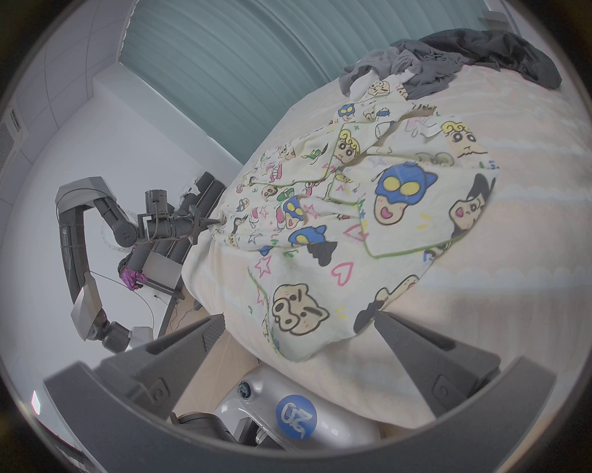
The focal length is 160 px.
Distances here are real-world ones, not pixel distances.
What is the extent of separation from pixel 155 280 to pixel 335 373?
2.207m

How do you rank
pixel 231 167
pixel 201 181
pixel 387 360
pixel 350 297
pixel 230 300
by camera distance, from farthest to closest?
pixel 231 167 → pixel 201 181 → pixel 230 300 → pixel 350 297 → pixel 387 360

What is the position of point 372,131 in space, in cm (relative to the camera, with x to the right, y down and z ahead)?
(9.9, -13.6, 17.1)

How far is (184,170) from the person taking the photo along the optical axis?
5.888ft

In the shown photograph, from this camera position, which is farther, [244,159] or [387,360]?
[244,159]

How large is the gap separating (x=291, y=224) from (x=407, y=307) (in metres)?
0.166

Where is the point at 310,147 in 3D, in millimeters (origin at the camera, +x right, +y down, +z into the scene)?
(30, -178, 294)

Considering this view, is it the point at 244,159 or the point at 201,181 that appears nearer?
the point at 201,181

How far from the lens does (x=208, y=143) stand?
183.6 cm

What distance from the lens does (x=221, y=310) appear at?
233 millimetres

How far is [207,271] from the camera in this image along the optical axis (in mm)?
340

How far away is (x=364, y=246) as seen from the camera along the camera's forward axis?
13.1cm

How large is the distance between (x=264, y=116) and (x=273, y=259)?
1.922 m

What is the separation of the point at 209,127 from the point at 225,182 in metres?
0.786

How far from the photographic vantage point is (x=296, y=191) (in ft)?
0.860

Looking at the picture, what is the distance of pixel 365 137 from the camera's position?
0.584 feet

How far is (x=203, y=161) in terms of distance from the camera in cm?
181.0

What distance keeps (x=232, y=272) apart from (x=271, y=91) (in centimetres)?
175.9

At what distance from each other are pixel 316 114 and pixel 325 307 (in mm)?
620

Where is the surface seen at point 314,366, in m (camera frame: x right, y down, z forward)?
(0.016, 0.108, 0.109)

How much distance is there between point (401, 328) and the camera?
6.3cm

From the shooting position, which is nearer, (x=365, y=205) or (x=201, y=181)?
(x=365, y=205)

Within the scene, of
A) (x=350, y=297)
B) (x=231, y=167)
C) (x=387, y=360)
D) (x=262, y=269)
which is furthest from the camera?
(x=231, y=167)
